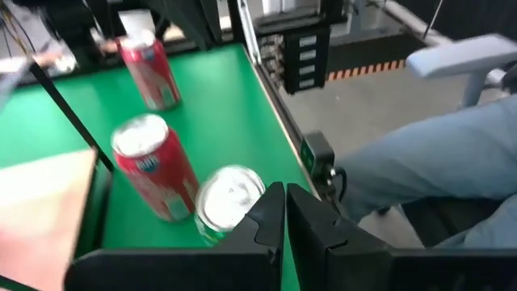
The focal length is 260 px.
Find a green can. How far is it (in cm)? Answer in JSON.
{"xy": [232, 190], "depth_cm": 19.7}
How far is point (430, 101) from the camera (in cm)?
173.5
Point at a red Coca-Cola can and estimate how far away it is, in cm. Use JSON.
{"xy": [151, 158], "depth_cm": 24.5}
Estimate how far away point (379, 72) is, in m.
2.010
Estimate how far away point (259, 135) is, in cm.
42.0
